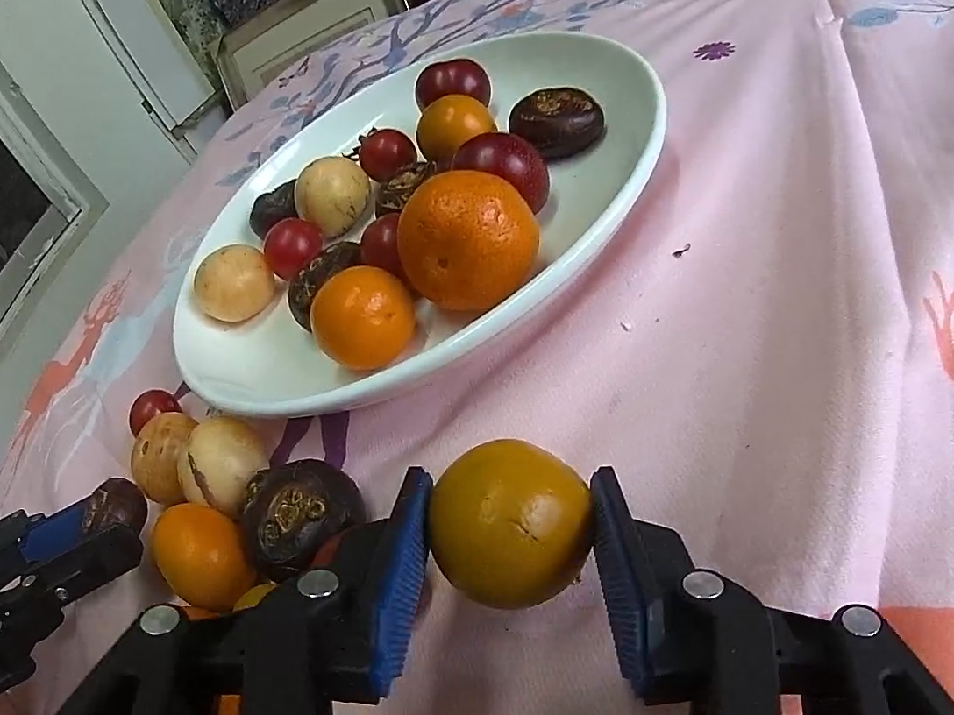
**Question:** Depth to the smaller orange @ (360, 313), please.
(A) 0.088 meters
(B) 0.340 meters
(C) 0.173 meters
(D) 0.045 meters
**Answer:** C

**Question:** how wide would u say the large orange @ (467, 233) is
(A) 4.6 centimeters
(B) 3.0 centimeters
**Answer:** A

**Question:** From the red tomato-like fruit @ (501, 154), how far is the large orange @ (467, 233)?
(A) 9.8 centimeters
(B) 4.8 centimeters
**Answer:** B

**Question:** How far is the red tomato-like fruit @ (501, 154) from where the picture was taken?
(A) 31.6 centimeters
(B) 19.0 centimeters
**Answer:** B

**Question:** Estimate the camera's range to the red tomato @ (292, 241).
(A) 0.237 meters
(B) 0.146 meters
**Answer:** A

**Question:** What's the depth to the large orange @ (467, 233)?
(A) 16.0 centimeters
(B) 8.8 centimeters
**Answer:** A

